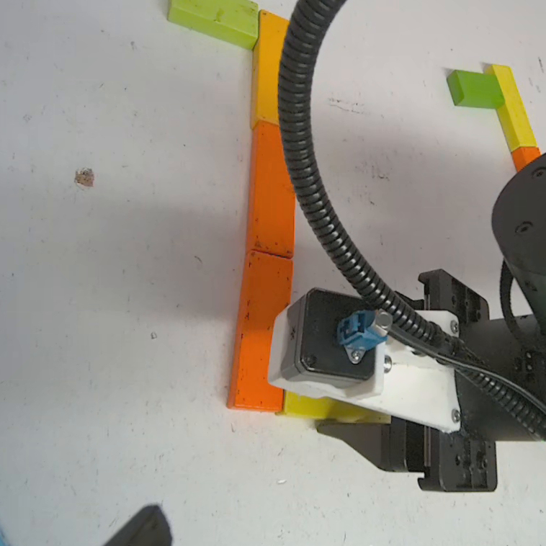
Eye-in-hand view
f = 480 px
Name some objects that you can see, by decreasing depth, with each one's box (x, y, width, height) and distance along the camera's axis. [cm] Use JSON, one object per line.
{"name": "green block", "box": [447, 71, 57, 38], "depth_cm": 47.1}
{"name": "orange block", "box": [247, 121, 49, 138], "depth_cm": 32.0}

